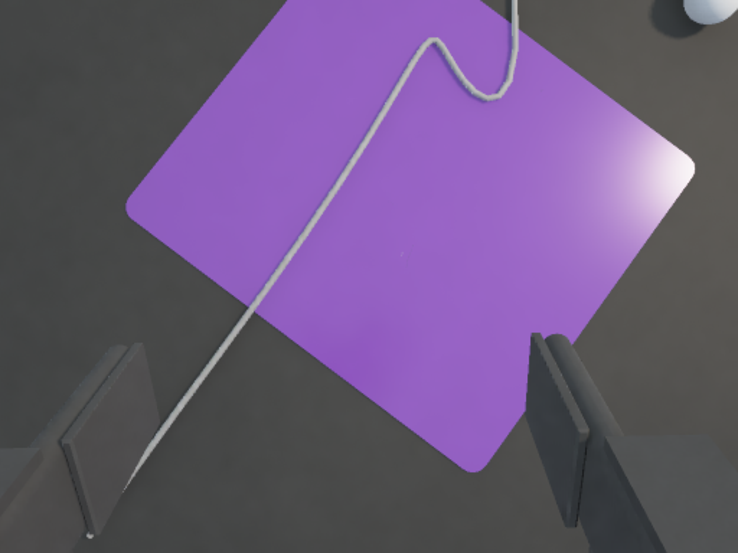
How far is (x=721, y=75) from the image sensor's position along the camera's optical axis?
40.2cm

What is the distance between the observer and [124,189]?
0.380m

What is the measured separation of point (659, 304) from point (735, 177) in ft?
0.328

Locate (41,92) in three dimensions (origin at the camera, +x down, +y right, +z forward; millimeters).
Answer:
(-117, -208, 382)

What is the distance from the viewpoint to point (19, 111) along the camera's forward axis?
0.381m

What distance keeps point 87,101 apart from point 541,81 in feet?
0.963

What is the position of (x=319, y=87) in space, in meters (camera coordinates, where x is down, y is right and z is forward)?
(-0.123, -0.032, 0.389)

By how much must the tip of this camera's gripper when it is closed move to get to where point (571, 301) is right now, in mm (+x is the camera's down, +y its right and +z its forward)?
(-8, 137, 247)

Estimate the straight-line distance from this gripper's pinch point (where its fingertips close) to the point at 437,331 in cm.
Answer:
24.8

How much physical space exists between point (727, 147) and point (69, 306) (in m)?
0.437

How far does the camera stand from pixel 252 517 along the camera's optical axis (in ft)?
1.216

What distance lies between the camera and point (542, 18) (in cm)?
39.9

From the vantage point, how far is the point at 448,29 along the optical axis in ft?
1.295

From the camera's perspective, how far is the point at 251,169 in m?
0.383

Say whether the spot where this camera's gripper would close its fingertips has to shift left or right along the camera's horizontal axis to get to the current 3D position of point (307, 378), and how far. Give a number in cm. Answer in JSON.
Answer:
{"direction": "left", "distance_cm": 3.1}

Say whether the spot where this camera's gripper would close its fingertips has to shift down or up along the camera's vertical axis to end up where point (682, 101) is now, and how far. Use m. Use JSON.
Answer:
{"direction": "up", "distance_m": 0.140}

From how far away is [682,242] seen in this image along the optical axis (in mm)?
393

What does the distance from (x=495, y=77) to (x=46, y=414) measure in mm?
355

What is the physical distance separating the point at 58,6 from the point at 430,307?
12.09 inches

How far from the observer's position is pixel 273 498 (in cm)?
37.2

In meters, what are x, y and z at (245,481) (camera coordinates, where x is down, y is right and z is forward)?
(0.127, -0.076, 0.372)

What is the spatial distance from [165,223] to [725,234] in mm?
363
